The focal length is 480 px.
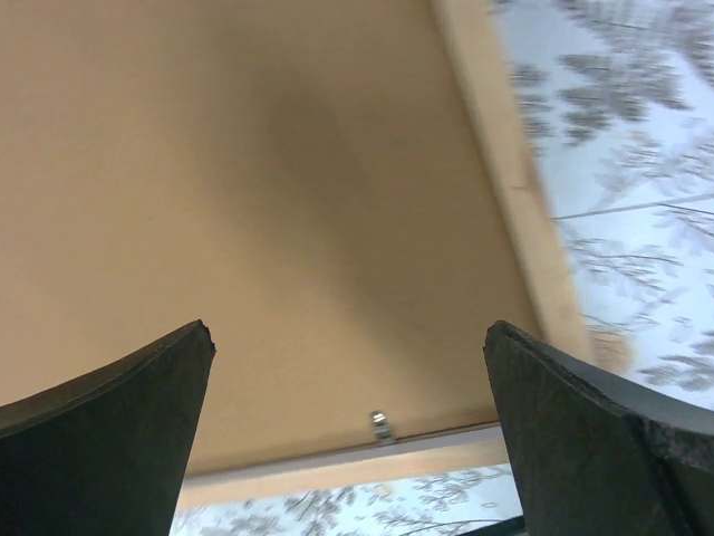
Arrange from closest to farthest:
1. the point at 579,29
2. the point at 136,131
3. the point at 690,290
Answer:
the point at 579,29 → the point at 690,290 → the point at 136,131

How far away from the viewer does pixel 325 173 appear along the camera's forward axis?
0.209 m

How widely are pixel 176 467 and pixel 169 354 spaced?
29 millimetres

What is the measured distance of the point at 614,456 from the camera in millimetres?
77

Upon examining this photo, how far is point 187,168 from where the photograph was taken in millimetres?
220

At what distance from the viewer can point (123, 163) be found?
0.225m

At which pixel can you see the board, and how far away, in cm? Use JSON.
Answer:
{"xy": [208, 168], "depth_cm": 21.9}

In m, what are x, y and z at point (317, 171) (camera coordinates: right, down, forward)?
(-0.017, -0.042, 0.210)

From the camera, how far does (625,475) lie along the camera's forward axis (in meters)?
0.074

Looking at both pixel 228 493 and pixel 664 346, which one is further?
pixel 228 493

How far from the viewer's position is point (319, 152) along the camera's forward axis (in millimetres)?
206

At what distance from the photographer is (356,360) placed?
0.788ft

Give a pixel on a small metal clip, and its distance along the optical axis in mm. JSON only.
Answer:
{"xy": [378, 422], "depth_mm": 250}

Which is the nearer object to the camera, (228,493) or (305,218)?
(305,218)

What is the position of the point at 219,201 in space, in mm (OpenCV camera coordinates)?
(-64, -31, 223)

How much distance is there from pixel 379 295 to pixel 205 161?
100 millimetres

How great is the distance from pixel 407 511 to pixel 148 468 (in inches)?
8.19

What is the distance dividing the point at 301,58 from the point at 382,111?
3.9cm

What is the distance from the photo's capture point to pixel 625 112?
0.177 metres
